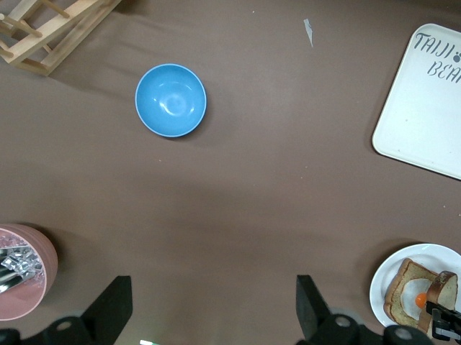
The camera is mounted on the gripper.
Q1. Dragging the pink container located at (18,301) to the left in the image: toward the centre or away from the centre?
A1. away from the centre

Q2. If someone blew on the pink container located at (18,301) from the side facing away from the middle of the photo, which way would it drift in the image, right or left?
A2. right

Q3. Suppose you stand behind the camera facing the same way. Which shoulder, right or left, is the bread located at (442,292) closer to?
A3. right

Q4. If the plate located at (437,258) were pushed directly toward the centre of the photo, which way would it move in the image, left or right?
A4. left

